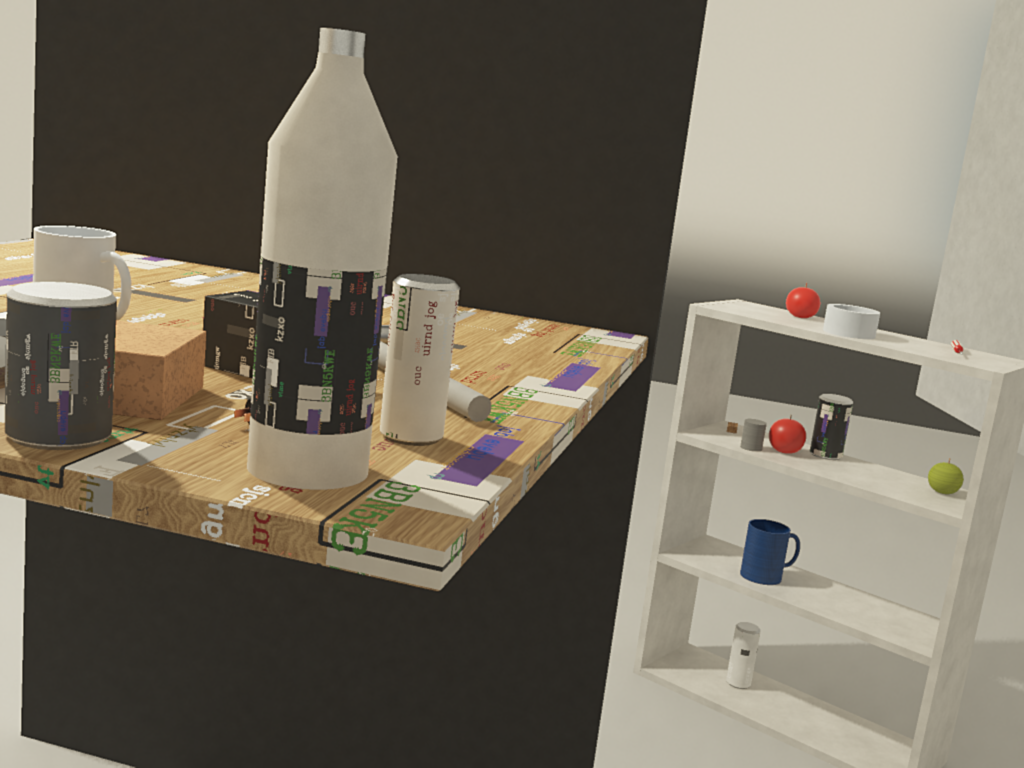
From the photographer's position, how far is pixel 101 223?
1.743 meters

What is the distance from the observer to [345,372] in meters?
0.785

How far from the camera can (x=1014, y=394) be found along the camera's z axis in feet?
6.575

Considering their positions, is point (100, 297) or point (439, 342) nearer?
point (100, 297)

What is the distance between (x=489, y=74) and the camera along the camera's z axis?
5.067 ft

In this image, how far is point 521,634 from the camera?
1.691m

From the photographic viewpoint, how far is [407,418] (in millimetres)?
918

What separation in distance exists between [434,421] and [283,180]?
254 millimetres

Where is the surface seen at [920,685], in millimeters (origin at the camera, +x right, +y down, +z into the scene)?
(926, 683, 2580)

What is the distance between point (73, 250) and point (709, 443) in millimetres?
1462

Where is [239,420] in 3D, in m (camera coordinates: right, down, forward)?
(-0.225, 0.030, 0.940)

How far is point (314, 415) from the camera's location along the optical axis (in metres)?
0.784

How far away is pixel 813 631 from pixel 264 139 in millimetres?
1864

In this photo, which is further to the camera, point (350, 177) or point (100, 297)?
point (100, 297)

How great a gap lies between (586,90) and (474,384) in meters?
0.544

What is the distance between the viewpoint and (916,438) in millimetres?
4922

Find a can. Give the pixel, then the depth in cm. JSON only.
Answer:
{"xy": [59, 365], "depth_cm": 79.6}

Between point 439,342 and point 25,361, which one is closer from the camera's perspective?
point 25,361
